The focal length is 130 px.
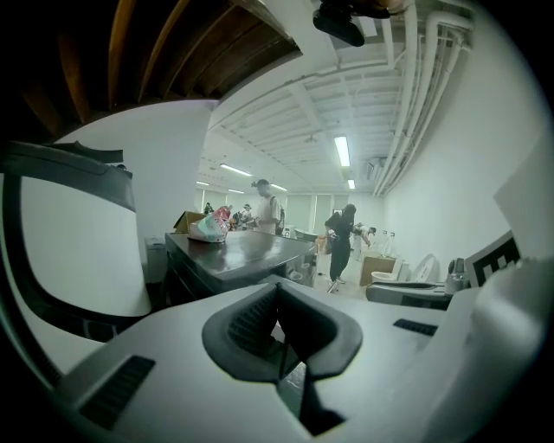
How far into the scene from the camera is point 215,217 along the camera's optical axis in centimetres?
55.8

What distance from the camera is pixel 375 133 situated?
1818 millimetres

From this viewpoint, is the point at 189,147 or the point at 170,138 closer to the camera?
the point at 170,138

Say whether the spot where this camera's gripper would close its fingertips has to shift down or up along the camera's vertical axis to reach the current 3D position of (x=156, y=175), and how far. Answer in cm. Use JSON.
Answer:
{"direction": "up", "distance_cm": 54.1}

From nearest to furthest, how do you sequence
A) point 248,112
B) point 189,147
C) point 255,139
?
1. point 189,147
2. point 248,112
3. point 255,139

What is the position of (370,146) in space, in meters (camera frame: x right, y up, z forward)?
(2.038, 1.585, 2.259)

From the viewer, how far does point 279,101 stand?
1545 millimetres

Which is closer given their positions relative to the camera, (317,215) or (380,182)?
(380,182)

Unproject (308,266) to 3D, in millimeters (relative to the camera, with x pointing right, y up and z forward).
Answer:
(141, -204, 537)

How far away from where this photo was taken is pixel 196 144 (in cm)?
142.1

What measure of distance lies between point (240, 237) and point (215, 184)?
14.467 ft

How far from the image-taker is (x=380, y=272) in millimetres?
2022

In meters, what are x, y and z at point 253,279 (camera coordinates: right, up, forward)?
(-0.052, -0.138, 0.286)

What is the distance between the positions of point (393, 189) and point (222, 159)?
549.9 centimetres

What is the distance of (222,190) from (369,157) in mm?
4717

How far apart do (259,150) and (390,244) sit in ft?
14.381

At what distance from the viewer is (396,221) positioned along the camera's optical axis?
111.51 inches

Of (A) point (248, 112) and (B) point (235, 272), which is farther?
(A) point (248, 112)

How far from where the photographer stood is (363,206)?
4.333 metres

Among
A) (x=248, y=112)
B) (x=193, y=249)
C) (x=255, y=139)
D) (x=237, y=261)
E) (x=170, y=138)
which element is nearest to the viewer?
(x=237, y=261)

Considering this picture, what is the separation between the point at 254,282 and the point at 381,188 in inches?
196.86

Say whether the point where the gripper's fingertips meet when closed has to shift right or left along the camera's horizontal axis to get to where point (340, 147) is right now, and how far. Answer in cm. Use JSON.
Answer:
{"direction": "right", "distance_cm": 113.3}

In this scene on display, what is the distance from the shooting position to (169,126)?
3.467ft

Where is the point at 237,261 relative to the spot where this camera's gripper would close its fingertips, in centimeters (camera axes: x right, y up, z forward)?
(-11.4, -6.4, 23.7)

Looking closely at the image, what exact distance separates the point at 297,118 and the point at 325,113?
18.46 inches

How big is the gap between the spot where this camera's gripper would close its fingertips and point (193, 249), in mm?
410

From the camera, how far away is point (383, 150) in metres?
2.257
